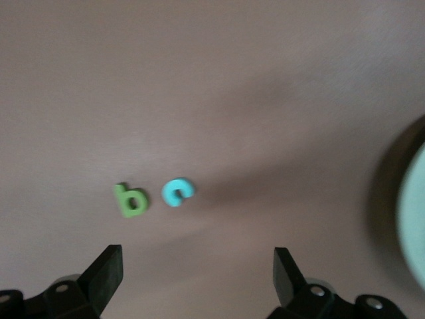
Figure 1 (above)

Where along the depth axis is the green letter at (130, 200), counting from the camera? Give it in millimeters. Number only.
239
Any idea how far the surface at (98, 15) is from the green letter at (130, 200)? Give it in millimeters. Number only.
164
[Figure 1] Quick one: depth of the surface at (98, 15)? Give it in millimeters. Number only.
220
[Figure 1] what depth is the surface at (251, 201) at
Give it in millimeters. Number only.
236
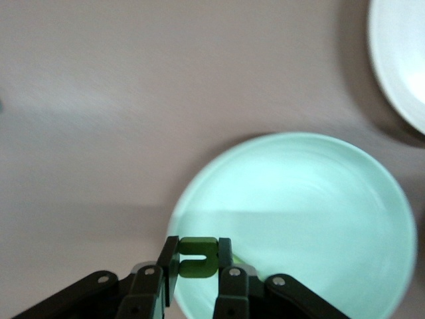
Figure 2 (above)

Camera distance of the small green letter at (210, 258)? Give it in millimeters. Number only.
149
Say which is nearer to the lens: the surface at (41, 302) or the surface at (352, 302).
surface at (41, 302)
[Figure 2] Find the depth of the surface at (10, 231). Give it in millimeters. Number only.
227
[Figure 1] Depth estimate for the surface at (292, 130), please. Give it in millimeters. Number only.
226
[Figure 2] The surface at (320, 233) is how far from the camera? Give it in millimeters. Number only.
227
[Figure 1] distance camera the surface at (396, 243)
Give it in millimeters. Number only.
235
